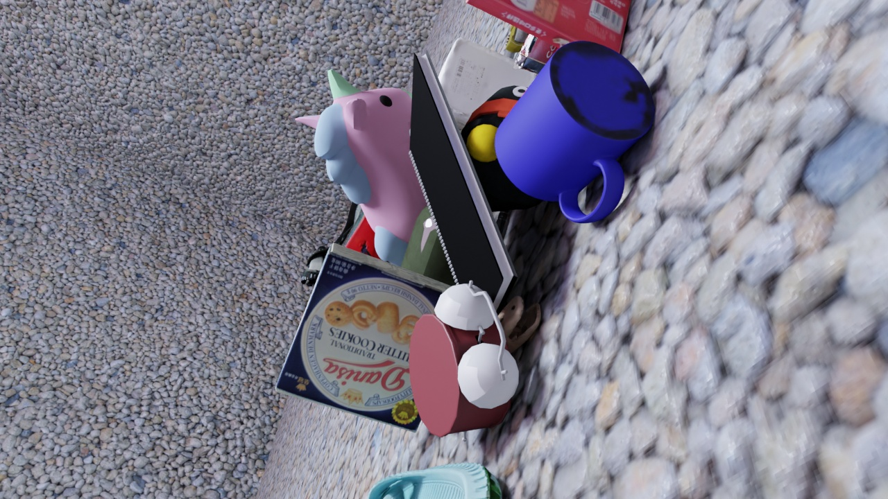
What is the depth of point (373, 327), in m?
0.587
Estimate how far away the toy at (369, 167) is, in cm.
70.7
